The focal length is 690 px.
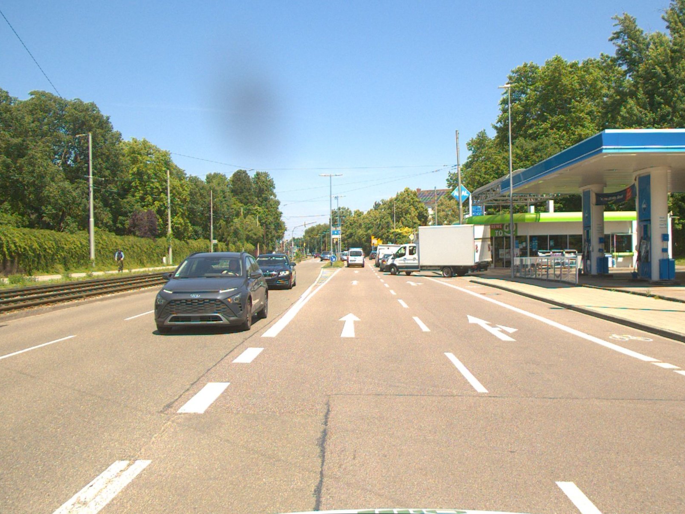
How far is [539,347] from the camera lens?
37.3 ft

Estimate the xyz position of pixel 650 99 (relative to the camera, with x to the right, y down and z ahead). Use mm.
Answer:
(26394, -12878, 58064)

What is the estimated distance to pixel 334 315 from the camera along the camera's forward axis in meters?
16.5

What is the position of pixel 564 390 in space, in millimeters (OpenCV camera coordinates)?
(2540, 1459, 7821)

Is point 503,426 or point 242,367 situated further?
point 242,367

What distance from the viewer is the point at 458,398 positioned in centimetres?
727

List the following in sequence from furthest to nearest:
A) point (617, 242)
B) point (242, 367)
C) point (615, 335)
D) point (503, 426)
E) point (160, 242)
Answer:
point (160, 242), point (617, 242), point (615, 335), point (242, 367), point (503, 426)

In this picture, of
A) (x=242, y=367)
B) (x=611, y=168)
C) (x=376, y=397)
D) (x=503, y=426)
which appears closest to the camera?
(x=503, y=426)

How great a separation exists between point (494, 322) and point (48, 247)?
4043cm

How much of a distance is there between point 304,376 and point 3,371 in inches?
158

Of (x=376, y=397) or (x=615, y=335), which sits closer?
(x=376, y=397)

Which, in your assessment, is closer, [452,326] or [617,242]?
[452,326]

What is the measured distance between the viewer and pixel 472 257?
44.9 m

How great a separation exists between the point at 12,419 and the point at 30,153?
185 ft

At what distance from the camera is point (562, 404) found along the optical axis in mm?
7014

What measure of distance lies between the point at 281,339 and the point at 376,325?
3.02m

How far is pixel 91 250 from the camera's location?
5628 centimetres

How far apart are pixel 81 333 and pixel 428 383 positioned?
27.3 feet

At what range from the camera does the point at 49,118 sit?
6725 centimetres

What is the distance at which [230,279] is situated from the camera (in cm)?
1364

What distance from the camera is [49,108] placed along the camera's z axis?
69174 mm

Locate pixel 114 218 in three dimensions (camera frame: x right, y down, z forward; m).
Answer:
(-24.93, -4.02, 77.13)

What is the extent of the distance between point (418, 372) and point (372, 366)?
743 millimetres
